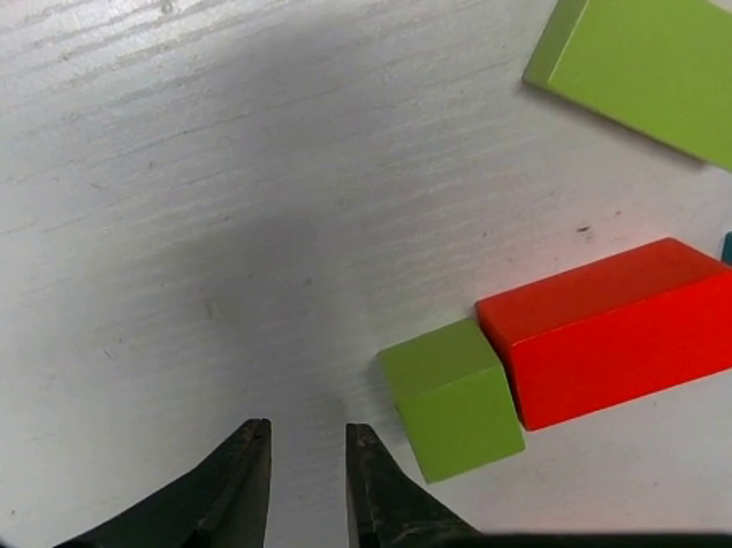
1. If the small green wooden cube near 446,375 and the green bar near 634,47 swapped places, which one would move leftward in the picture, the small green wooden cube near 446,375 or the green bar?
the green bar
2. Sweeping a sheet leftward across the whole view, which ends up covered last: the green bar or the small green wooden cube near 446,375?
the small green wooden cube
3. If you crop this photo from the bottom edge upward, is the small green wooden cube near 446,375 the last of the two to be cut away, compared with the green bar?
no
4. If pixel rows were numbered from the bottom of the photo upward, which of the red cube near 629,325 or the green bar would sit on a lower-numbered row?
the red cube
